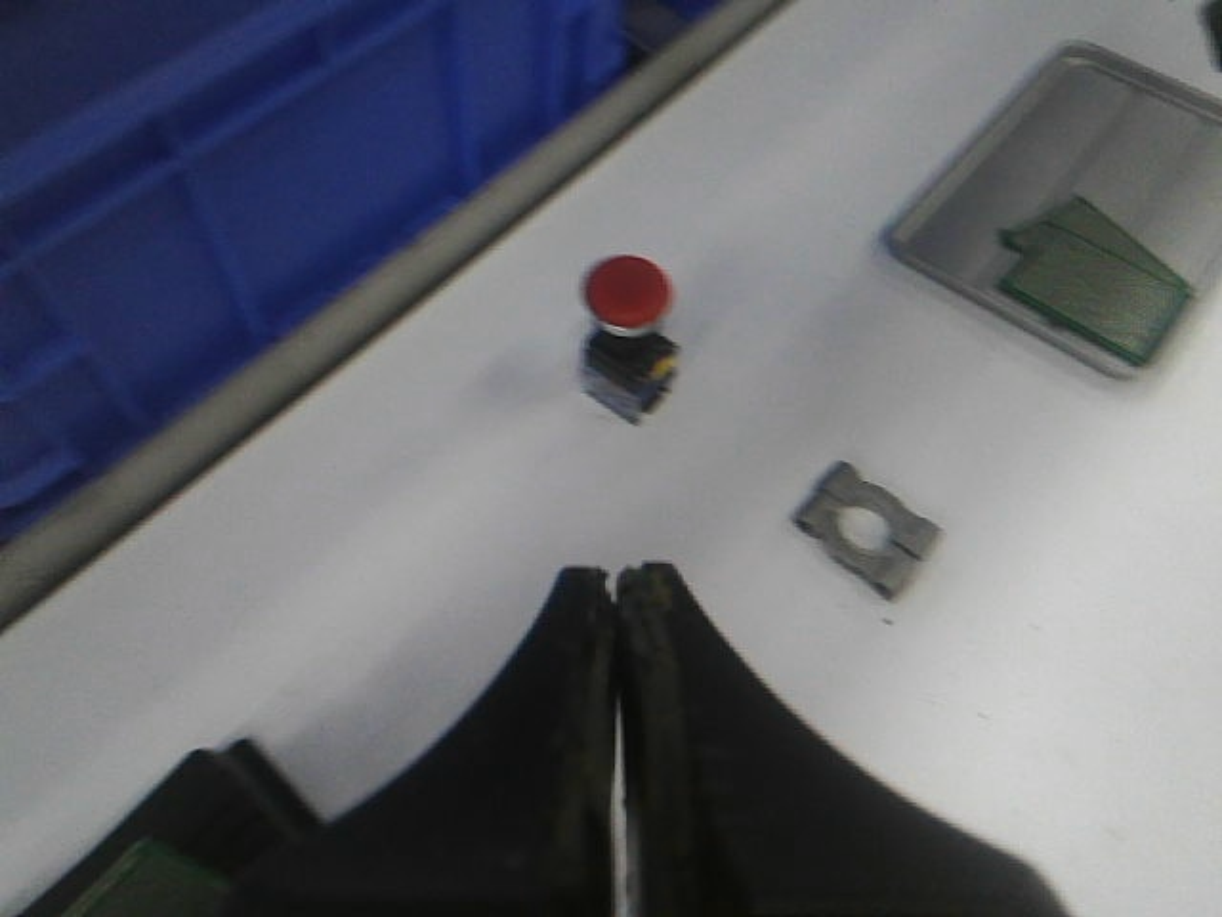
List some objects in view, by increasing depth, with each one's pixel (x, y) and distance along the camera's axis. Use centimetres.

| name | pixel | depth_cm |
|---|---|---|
| blue plastic bin | [184, 182] | 33.6 |
| red push button | [629, 295] | 39.2 |
| metal tray | [1144, 146] | 56.2 |

